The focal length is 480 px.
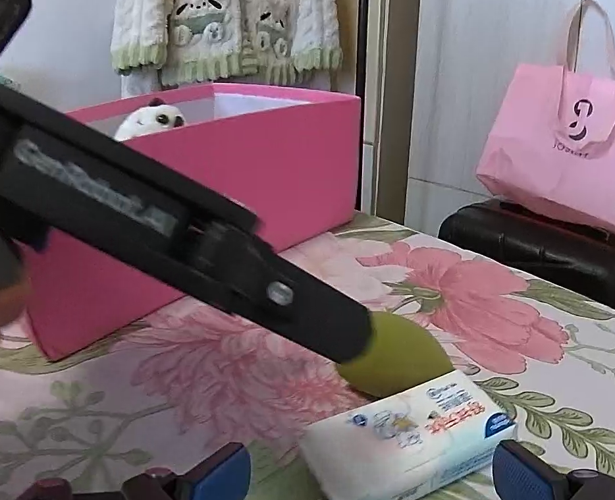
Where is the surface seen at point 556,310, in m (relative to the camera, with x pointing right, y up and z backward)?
(0.166, -0.037, -0.297)

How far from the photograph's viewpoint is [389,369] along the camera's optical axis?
0.210 meters

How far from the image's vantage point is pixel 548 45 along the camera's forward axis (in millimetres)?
816

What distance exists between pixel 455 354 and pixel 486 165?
0.659 metres

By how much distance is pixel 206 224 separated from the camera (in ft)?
0.346

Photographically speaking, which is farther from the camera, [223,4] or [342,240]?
[223,4]

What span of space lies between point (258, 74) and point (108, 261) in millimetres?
968

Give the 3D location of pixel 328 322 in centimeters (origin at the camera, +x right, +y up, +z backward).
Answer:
(0.5, -1.9, -12.9)

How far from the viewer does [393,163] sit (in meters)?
1.352

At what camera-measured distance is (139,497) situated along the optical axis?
7.8cm

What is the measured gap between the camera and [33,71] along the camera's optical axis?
1.337 metres

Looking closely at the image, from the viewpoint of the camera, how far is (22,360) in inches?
9.99

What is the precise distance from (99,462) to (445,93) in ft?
3.278

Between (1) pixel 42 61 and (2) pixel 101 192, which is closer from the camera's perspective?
(2) pixel 101 192

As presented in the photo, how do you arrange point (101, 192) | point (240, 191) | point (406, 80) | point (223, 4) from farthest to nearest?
point (406, 80) → point (223, 4) → point (240, 191) → point (101, 192)

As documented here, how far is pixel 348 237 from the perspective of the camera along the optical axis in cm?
40.1

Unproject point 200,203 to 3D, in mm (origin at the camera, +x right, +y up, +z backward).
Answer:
(-23, 10, -102)

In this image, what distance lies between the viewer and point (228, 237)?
0.344ft

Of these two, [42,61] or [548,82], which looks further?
[42,61]

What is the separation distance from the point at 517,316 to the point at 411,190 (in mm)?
876

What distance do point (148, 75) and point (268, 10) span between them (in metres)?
0.323

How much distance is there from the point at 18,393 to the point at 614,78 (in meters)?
0.973

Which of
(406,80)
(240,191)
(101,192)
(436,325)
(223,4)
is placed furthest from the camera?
(406,80)
